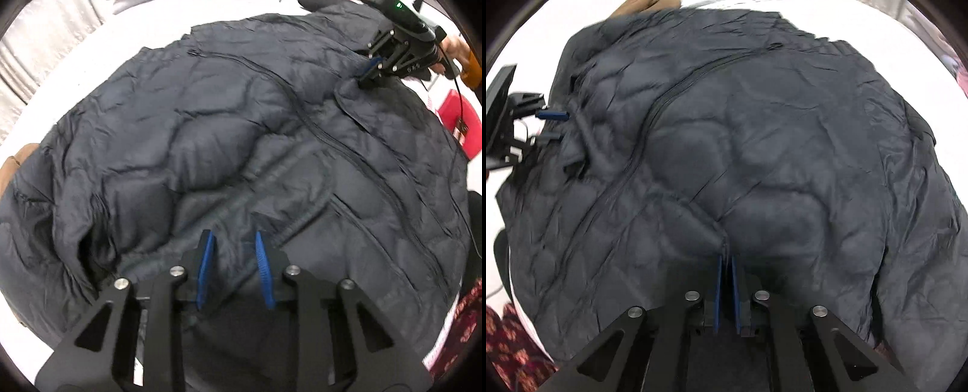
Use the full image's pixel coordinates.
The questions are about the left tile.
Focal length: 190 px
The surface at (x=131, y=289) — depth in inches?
2.6 inches

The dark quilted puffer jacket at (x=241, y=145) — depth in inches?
6.9 inches

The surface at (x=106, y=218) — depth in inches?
5.8 inches

